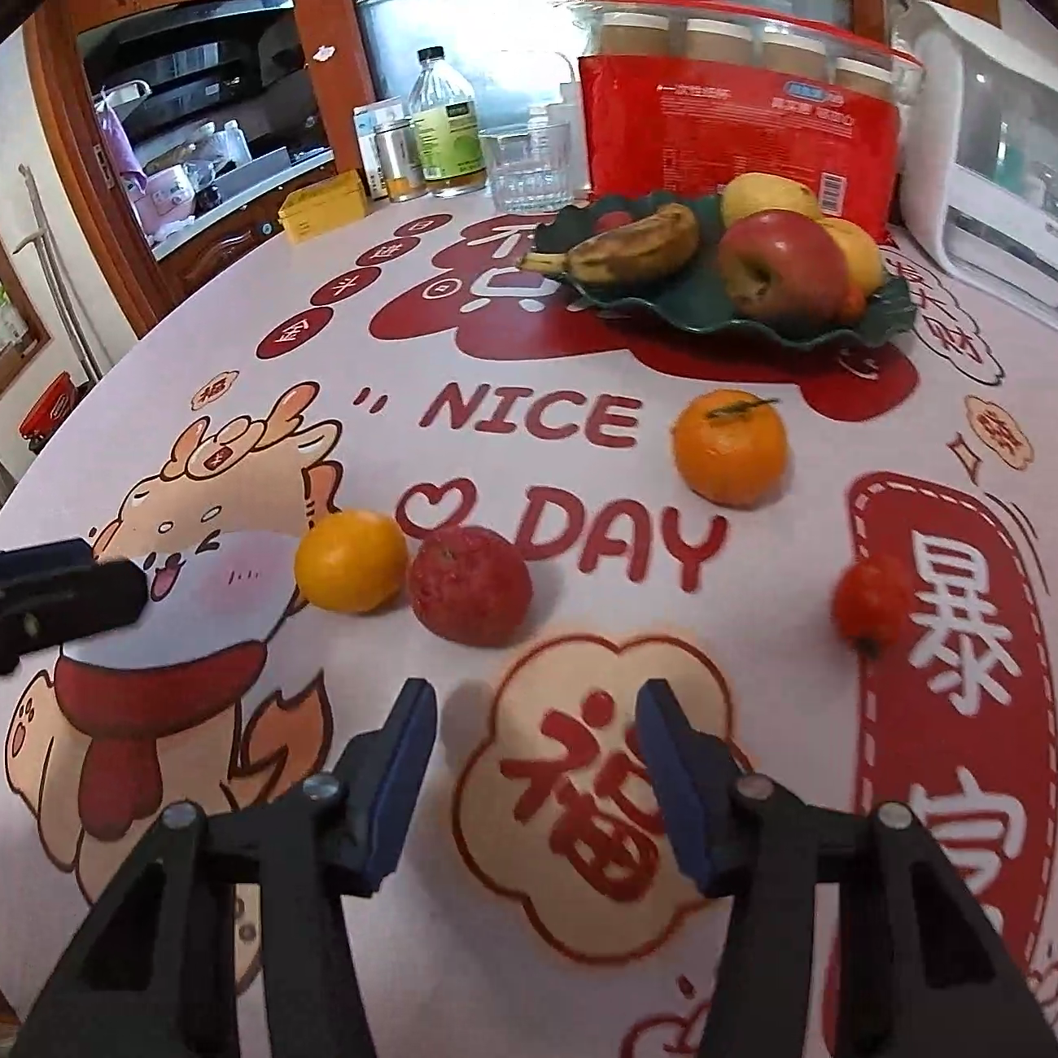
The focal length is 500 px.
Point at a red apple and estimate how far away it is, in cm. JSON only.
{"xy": [783, 263], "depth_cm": 17.0}
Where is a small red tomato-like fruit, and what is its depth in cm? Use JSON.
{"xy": [872, 599], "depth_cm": 11.3}
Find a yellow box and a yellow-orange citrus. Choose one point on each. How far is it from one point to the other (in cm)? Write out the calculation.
Yellow box: pixel (323, 207), depth ≈ 42.5 cm
Yellow-orange citrus: pixel (351, 561), depth ≈ 13.6 cm
Gap in the image plane ≈ 44.6 cm
Depth gap = 42.5 - 13.6 = 28.9 cm
Total distance = √(gap in the image plane² + depth gap²) = √(44.6² + 28.9²) = 53.1 cm
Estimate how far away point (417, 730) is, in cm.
10.2
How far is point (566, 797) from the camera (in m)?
0.116
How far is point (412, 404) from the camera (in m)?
0.213
